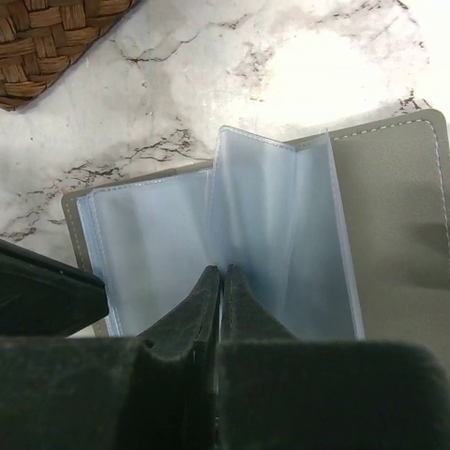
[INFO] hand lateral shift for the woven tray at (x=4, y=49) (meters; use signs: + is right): -0.079
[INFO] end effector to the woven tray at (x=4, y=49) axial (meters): 0.053
